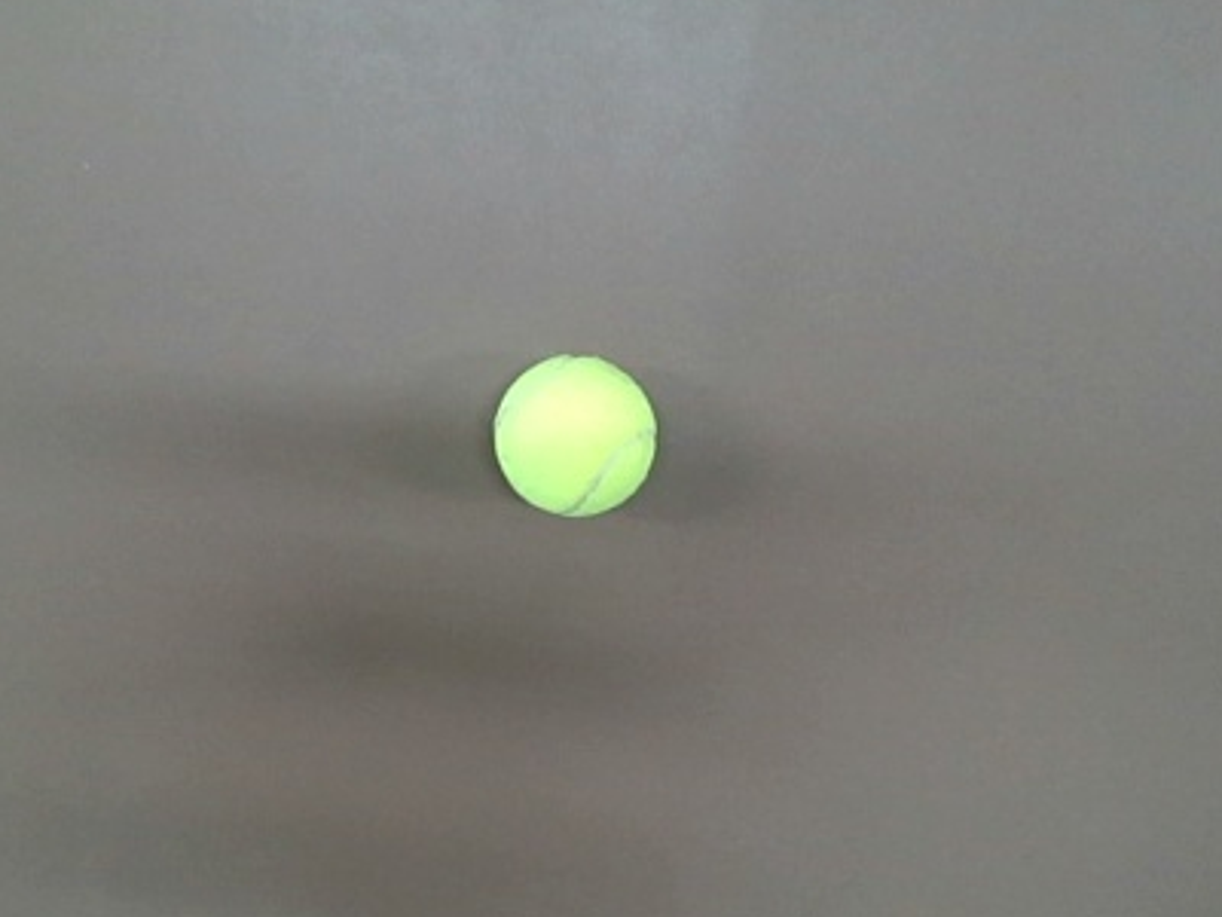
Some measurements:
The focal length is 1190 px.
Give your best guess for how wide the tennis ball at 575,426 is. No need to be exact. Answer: approximately 0.06 metres
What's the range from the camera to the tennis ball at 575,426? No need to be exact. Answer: approximately 0.47 metres
